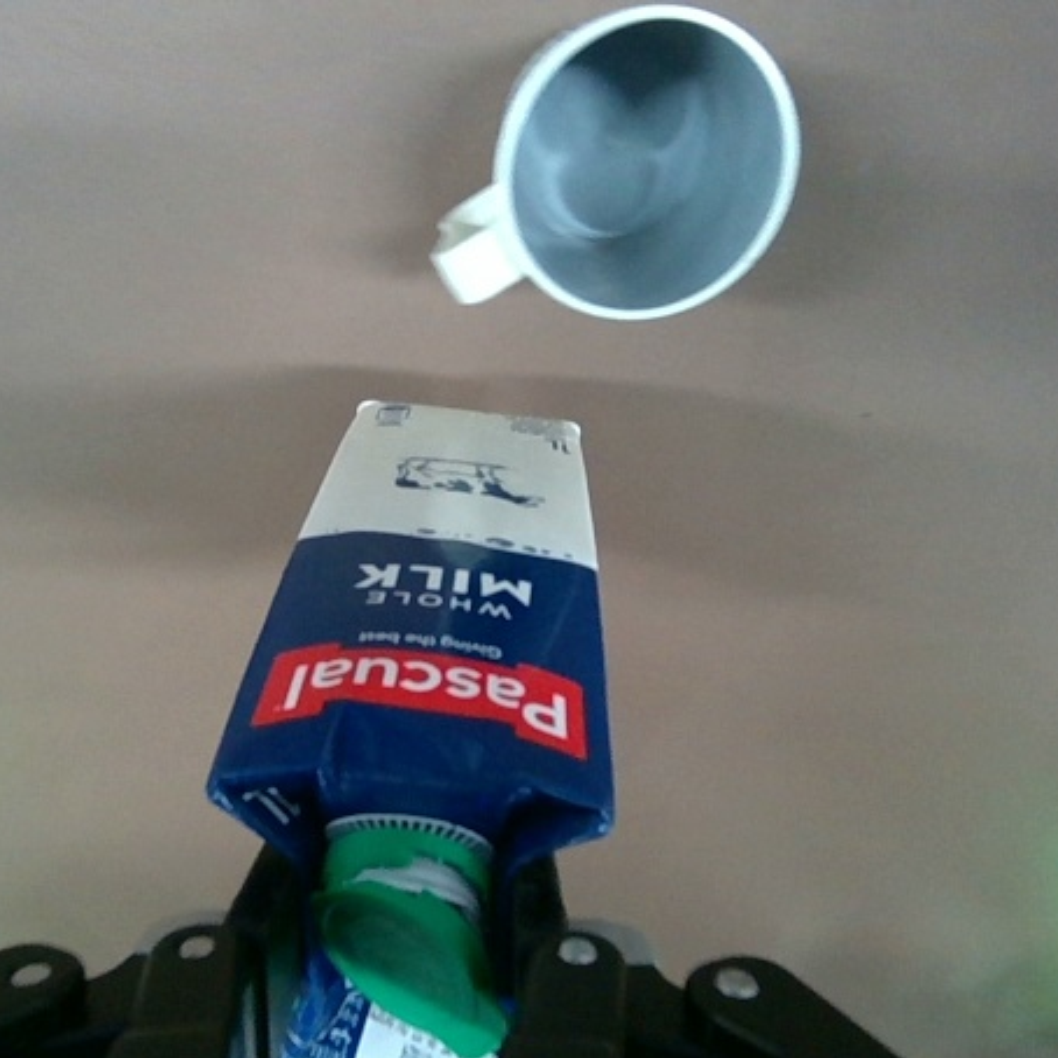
**Which edge should a side-to-side scan start from, left or right, if the cup is meant to come after the green cap at (404, 944)?**
left

**If a radar at the camera scanned the scene, which of the cup or the green cap at (404, 944) would give the shorter echo delay?**
the green cap

**Raising the minimum range of a depth filter until one of the cup or the green cap at (404, 944) is dropped, which goes first?**
the green cap

**If each object's y is its pixel distance from the top edge of the image, which is nearer zero, the cup or the green cap at (404, 944)?**
the cup

**A crop window is centered on the cup. To re-center it on the green cap at (404, 944), which way should it slide, left or right?**
left

**With image rows numbered from the top starting at zero, is the row number of the green cap at (404, 944) smaller than that of the cup?**
no

